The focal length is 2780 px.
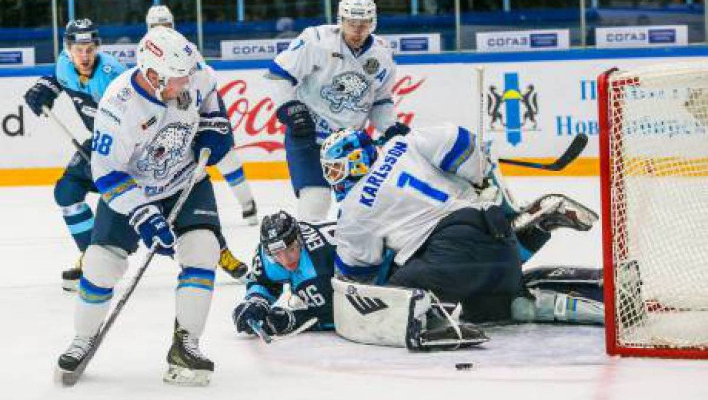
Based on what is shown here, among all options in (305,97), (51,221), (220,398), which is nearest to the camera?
(220,398)

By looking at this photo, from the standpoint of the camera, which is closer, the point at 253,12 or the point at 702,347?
the point at 702,347

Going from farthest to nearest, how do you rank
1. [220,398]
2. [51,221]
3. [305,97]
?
[51,221], [305,97], [220,398]

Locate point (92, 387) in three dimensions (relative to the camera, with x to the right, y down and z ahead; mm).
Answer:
(-785, 565, 8364)

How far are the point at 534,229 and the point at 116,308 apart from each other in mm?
1693

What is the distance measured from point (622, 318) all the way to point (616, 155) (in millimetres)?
514

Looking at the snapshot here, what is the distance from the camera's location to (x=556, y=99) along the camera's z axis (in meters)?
17.2

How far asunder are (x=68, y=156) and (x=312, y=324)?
8.56 m

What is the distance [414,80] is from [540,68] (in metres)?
0.84

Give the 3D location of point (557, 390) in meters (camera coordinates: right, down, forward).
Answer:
(0.58, 0.55, 7.95)

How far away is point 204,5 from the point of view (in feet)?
63.4

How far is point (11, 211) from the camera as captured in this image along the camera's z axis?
53.1 feet

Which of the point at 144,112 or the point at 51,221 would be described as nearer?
the point at 144,112

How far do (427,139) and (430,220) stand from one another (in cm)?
27

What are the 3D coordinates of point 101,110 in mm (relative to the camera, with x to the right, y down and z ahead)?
(-750, -268, 8276)

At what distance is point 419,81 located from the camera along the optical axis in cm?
1766

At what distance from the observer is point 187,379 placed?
27.2ft

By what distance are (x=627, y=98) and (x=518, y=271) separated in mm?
741

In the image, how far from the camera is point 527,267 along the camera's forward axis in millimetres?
11994

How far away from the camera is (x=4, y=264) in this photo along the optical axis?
13179mm

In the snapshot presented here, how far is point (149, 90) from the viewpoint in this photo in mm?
8195

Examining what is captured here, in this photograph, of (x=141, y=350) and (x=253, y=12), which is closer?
(x=141, y=350)

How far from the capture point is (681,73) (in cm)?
851
